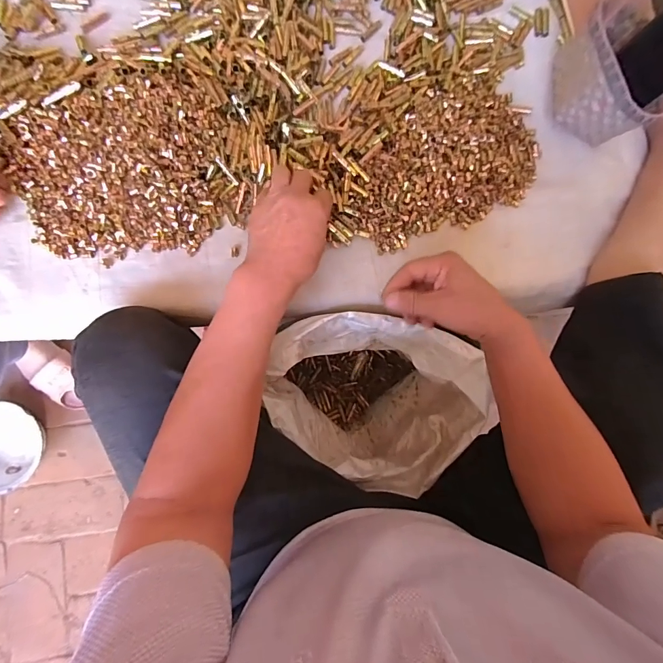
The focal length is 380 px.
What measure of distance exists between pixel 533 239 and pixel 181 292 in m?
0.470

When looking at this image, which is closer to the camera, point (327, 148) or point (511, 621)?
point (511, 621)

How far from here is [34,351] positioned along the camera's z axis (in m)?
0.776

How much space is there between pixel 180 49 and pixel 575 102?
524 mm

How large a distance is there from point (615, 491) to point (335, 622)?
292 mm

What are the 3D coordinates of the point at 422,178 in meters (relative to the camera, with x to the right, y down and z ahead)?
(0.122, -0.204, 0.510)

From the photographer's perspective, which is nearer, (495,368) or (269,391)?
(495,368)

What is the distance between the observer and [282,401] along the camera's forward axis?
0.497 m

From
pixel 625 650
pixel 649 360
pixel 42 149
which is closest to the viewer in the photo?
pixel 625 650

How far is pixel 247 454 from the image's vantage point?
0.367 metres

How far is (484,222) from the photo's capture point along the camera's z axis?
0.523 m

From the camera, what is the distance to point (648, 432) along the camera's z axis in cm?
41.4

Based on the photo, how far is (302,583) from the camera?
308mm

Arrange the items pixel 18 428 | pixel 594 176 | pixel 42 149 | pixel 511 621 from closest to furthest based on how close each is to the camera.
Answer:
1. pixel 511 621
2. pixel 42 149
3. pixel 594 176
4. pixel 18 428

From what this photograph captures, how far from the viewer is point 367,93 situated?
0.535 meters

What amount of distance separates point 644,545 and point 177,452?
0.388m

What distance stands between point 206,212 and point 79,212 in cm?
14.9

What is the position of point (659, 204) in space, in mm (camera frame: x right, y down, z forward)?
(432, -168, 505)

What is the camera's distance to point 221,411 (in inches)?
13.13

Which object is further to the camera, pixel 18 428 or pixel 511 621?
pixel 18 428

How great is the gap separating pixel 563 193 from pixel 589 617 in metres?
0.492

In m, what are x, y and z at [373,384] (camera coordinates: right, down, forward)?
(0.095, 0.117, 0.854)

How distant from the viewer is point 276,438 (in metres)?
0.452
